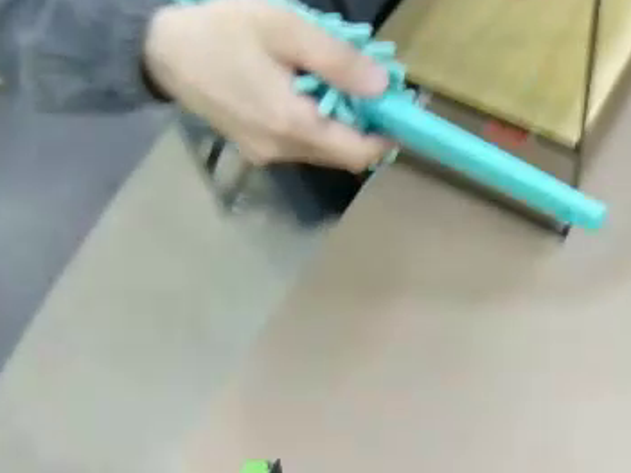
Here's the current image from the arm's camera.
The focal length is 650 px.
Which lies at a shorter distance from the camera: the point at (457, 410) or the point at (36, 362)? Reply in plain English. That's the point at (457, 410).
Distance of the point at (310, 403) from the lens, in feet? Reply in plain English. I'd say 1.9 feet.
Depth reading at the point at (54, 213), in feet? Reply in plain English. 6.6 feet, roughly.
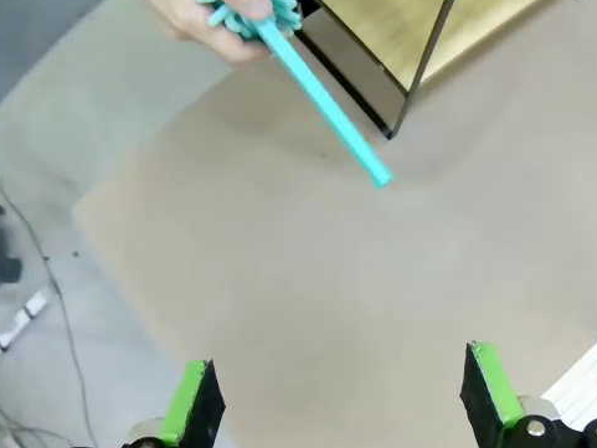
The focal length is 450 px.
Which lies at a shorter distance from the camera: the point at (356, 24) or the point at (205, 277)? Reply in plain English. That's the point at (356, 24).
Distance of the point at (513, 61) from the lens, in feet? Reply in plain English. I'd say 1.8 feet.
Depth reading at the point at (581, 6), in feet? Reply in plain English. 1.8 feet, roughly.
